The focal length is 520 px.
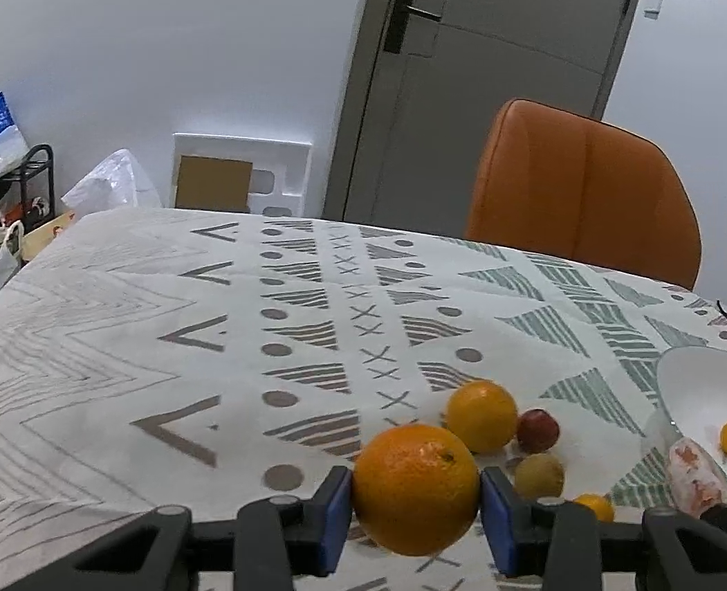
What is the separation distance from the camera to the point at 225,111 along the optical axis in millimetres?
1586

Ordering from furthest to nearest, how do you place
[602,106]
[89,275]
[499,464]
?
[602,106] > [89,275] > [499,464]

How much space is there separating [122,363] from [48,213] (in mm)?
1696

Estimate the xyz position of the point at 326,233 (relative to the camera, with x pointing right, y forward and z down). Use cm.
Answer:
(-3.6, 49.3, -6.0)

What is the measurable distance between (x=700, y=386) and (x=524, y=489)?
0.679 feet

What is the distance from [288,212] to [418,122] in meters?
0.530

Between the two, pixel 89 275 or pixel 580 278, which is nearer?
pixel 89 275

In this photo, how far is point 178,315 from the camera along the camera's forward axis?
1.083ft

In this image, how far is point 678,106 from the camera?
1.254m

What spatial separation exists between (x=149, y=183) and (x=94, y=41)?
0.558m

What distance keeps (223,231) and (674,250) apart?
0.758m

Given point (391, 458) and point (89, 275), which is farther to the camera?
point (89, 275)

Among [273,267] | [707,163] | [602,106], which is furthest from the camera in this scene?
[602,106]

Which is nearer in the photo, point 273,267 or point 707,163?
point 273,267

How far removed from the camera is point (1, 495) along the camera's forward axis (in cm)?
17.8

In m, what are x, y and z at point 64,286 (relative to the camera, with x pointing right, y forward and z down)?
(-0.224, 0.338, -0.012)

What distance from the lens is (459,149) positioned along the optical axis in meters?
1.708

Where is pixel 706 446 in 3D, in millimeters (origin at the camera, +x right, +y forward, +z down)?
(238, 288, 100)

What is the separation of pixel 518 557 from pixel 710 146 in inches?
56.62

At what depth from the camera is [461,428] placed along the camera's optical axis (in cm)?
25.5

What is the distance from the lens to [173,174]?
5.273 ft

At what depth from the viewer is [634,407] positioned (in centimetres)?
32.3

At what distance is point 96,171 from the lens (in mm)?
1425
